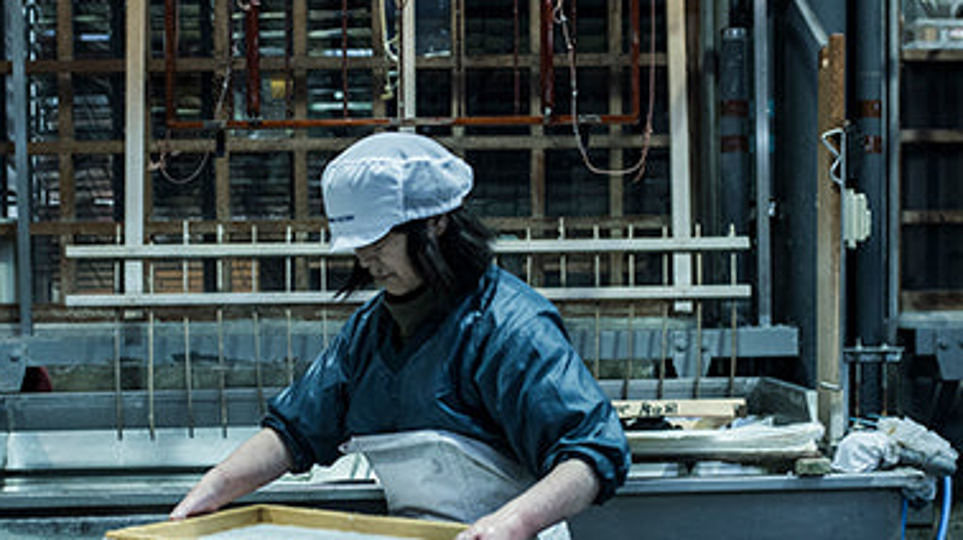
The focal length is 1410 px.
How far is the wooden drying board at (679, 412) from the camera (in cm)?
393.8
